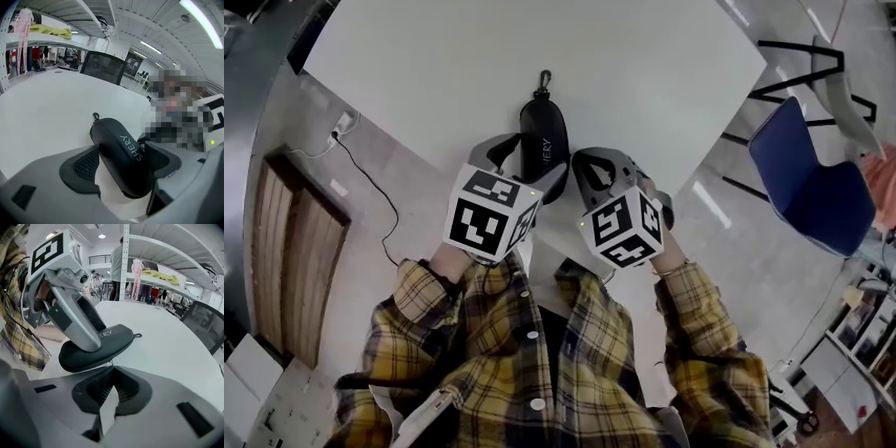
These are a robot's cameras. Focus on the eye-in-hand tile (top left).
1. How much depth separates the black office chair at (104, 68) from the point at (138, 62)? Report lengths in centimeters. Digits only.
361.8
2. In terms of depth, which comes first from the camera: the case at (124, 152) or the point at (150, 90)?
case at (124, 152)
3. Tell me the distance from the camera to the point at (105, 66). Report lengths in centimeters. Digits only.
67.3
